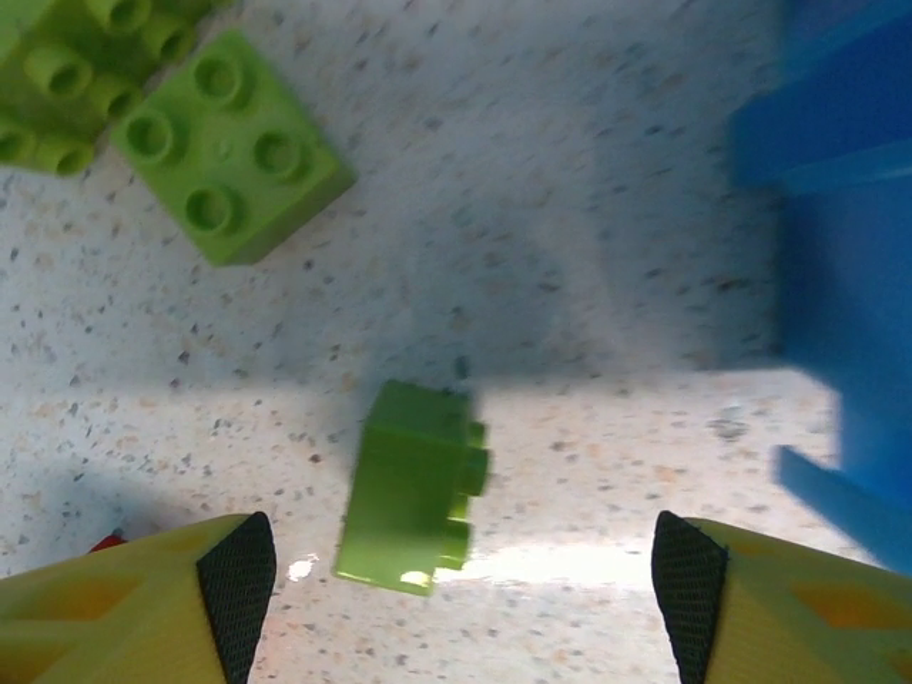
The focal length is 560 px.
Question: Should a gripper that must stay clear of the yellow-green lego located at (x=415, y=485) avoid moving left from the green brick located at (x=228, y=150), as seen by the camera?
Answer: no

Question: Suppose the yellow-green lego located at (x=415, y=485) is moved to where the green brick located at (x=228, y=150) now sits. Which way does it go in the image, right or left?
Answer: left

